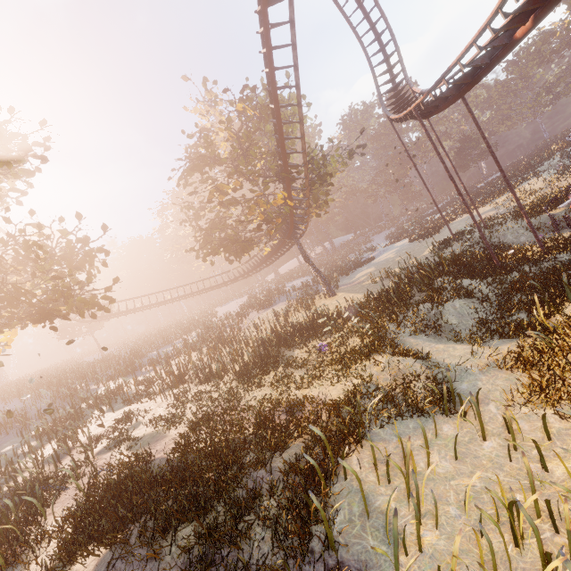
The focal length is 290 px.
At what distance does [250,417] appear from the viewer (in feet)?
35.0

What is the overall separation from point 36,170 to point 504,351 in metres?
22.0

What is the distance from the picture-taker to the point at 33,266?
10734mm

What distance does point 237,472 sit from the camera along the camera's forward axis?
7.35m

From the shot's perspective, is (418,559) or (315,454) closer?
(418,559)

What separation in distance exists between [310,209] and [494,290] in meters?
22.9

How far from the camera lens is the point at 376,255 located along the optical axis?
39.8 meters

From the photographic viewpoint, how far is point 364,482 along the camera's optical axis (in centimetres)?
602

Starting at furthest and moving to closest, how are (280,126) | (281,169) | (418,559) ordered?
(281,169) → (280,126) → (418,559)

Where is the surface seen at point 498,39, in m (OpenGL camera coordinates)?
(7.48, 8.64, -10.03)

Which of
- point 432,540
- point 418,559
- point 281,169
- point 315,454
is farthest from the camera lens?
point 281,169

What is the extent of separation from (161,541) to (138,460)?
12.8 feet

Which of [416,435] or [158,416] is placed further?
[158,416]

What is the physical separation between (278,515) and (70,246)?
43.1ft

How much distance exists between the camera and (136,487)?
8578 millimetres

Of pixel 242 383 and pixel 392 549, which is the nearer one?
pixel 392 549

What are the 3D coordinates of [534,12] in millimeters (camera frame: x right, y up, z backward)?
(7779, 8503, -8906)

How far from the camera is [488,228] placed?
20.8 metres

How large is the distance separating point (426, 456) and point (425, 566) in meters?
2.56

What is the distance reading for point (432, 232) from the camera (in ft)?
102

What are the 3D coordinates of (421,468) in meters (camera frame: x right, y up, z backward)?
(2.95, -3.97, -6.18)

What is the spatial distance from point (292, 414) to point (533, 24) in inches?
587

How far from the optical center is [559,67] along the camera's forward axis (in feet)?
170
